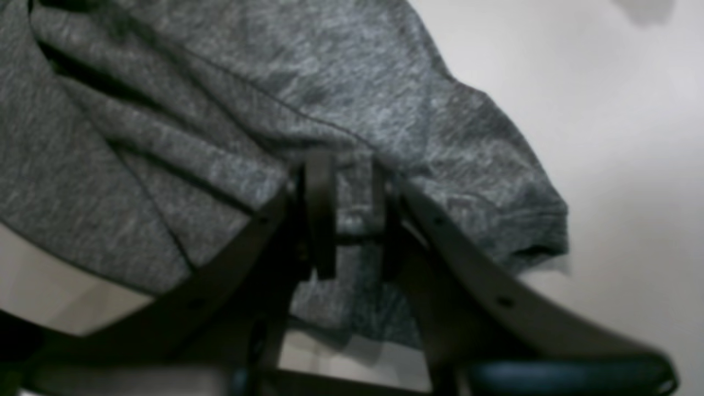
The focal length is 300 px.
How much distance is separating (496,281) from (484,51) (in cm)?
15.9

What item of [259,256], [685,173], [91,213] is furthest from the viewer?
[685,173]

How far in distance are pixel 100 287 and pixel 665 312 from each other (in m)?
0.29

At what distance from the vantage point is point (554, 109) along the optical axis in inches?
6.87

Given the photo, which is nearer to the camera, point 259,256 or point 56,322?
point 259,256

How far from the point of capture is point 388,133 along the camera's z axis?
136 mm

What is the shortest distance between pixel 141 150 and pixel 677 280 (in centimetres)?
29.4

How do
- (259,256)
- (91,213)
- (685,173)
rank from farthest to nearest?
(685,173) → (91,213) → (259,256)

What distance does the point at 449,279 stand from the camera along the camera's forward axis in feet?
0.22

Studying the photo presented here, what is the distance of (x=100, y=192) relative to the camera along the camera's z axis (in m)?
0.13

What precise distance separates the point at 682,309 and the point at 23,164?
34.7 cm

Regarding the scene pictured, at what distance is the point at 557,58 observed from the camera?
0.18 m

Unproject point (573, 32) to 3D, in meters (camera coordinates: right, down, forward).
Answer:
(0.133, -0.101, 0.181)

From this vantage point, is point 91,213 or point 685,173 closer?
point 91,213

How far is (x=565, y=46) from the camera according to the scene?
17.9 centimetres

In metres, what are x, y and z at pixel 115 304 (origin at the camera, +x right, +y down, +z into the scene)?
(-0.107, 0.048, 0.134)

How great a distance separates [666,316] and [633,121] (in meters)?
0.11

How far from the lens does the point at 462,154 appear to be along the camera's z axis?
5.58 inches

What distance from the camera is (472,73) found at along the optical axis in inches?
6.77

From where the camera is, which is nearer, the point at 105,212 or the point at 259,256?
the point at 259,256

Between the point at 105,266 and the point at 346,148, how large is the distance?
0.12 m

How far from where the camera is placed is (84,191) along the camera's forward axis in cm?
13.1

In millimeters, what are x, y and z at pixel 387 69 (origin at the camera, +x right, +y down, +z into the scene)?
(16, -62, 145)
